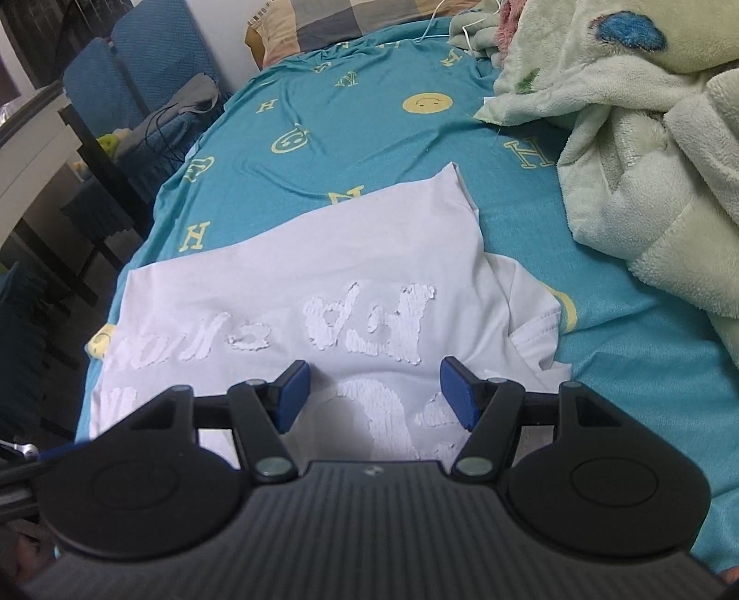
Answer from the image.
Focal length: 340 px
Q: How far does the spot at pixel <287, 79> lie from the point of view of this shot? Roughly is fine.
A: Looks like 67 cm.
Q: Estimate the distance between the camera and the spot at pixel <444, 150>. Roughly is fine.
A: The camera is 33 cm from the spot at pixel <444, 150>.
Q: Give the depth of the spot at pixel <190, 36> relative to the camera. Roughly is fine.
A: The spot at pixel <190, 36> sits about 91 cm away.
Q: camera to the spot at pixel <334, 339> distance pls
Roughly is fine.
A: Roughly 16 cm.
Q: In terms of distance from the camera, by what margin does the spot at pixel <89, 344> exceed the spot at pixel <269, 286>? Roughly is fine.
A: Depth difference is 8 cm.
